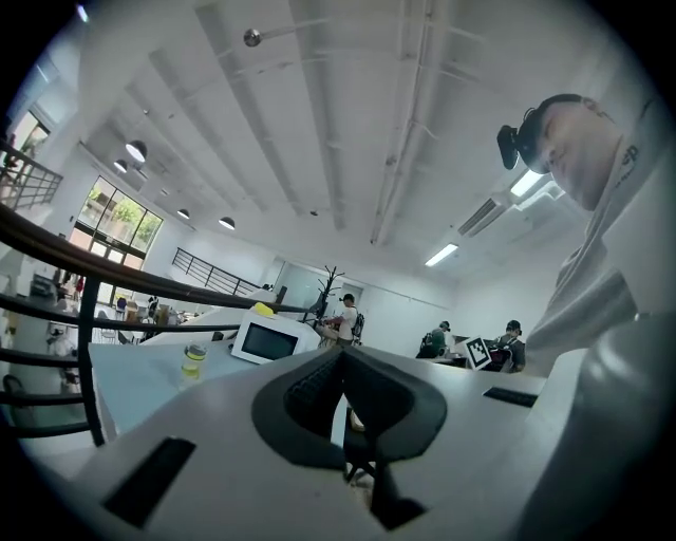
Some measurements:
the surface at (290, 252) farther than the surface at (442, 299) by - 2.7 feet
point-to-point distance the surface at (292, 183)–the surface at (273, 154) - 3.0 feet
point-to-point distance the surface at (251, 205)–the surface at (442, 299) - 22.5 feet
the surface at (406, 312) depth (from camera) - 13.8 feet
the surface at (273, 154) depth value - 9.6 feet
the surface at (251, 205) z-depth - 16.3 feet
